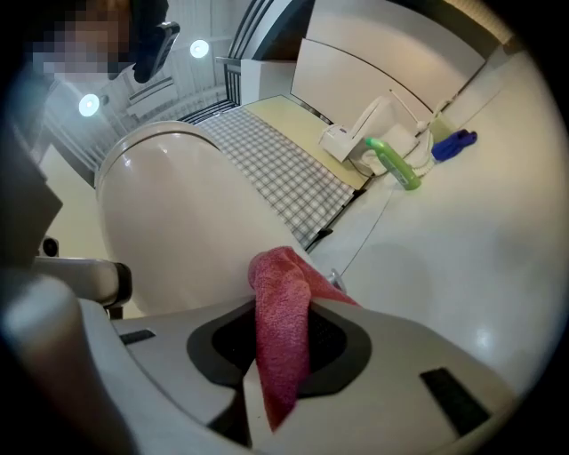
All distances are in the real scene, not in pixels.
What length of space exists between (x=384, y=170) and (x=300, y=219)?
842 mm

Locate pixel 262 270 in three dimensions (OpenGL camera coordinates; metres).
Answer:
(-0.017, -0.036, -0.104)

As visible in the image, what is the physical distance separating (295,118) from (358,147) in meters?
0.87

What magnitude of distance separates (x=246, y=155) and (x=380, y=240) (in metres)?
1.13

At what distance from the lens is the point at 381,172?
94.4 cm

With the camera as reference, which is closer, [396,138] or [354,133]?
[396,138]

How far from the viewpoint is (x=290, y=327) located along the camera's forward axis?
78 mm

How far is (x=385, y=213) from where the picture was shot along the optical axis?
0.40 m

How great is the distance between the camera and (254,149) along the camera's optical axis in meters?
1.08

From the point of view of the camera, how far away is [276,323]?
0.263 feet

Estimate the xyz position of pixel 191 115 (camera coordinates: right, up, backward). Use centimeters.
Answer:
(-210.1, 251.1, -215.8)

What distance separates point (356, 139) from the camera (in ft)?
2.83

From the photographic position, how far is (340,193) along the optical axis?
1.08m

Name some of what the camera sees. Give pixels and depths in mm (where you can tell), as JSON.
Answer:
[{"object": "green bottle", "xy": [393, 165], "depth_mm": 331}, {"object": "toilet", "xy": [169, 222]}, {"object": "folded red cloth", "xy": [279, 319], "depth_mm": 82}, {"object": "checkered mat", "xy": [285, 173], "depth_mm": 1051}]

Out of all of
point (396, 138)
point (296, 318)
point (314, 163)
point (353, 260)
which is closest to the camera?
point (296, 318)

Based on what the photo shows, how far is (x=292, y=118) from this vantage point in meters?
1.32

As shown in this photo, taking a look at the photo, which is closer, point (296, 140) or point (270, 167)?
point (270, 167)

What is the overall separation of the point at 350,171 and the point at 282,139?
0.74 metres
